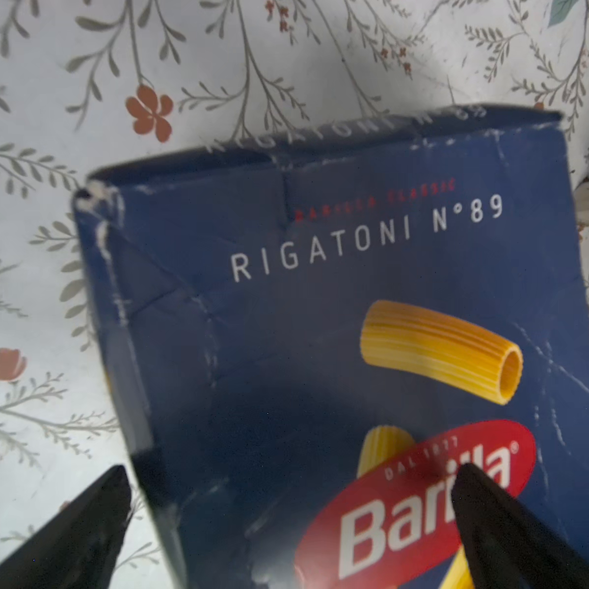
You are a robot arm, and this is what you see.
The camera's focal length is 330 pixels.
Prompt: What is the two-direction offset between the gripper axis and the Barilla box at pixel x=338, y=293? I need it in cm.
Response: Right by 1.2 centimeters, up by 5.0 centimeters

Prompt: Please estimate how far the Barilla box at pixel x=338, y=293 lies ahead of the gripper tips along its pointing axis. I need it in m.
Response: ~0.014 meters

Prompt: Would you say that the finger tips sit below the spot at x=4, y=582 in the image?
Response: No

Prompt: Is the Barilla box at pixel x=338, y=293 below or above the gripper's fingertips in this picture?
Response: Above

